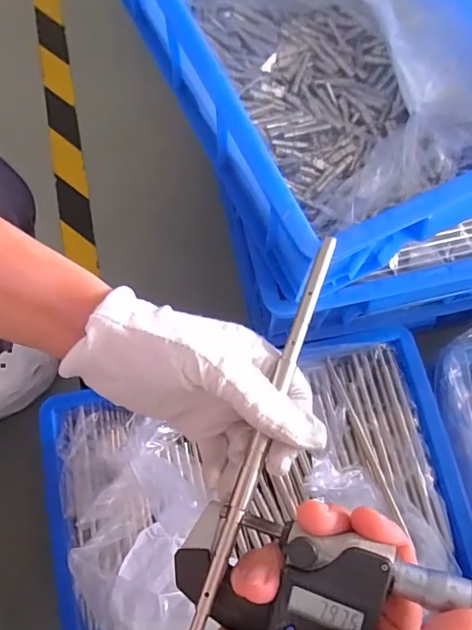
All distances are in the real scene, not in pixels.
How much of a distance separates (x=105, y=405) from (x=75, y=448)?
5.9 cm

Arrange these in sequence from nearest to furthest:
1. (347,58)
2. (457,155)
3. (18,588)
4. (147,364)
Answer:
(147,364) → (457,155) → (347,58) → (18,588)

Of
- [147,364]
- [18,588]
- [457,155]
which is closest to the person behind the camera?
[147,364]

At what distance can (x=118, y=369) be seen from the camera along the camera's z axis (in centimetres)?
22.2

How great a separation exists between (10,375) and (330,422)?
14.19 inches

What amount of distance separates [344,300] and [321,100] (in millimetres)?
186

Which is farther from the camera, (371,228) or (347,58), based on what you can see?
(347,58)

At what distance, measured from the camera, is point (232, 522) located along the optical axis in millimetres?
206

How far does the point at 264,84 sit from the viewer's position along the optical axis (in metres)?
0.458

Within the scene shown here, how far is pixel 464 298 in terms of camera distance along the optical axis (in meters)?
0.523

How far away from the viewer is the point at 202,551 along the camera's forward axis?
0.210 meters

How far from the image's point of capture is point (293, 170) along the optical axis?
433 millimetres

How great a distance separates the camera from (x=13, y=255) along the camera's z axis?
233 mm

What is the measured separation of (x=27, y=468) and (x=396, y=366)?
0.520 m

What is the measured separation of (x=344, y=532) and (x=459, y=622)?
2.07 inches

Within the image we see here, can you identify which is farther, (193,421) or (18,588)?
(18,588)

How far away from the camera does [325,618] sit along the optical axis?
0.589 feet

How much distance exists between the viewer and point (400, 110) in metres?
0.461

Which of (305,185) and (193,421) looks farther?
(305,185)

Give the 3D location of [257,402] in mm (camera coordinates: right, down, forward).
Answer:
(9, 42, 207)

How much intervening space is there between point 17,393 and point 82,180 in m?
0.323

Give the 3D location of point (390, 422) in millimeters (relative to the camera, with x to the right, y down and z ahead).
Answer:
(164, 121, 493)

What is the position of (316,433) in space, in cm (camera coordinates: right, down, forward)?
(3.7, 5.8, 21.4)
